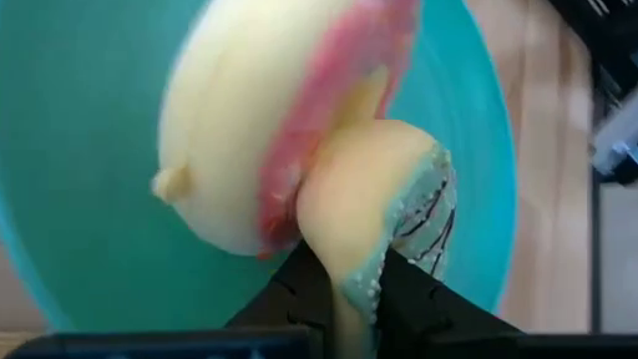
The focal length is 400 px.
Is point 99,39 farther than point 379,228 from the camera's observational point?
Yes

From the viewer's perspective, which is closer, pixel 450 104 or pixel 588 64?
pixel 450 104

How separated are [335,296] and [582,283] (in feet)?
0.88

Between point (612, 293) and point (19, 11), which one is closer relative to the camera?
point (19, 11)

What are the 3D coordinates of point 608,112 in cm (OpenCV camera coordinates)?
(23.8, -5.5, 33.3)

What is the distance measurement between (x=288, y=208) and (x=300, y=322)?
0.04 metres

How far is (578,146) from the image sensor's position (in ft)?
1.00

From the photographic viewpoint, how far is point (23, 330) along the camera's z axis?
0.305 ft

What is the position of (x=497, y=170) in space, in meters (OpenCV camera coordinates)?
(0.094, -0.005, 0.213)

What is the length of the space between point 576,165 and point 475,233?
0.15m

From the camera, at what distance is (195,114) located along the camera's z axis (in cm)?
9.0

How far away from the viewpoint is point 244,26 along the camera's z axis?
0.284 feet

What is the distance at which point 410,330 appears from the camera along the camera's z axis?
2.47 inches

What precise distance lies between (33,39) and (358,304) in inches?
4.06

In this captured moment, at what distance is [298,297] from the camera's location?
69 millimetres

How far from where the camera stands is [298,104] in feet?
0.29

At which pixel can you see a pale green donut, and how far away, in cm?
[389, 220], 8.5 cm

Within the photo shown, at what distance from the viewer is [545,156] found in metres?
0.27
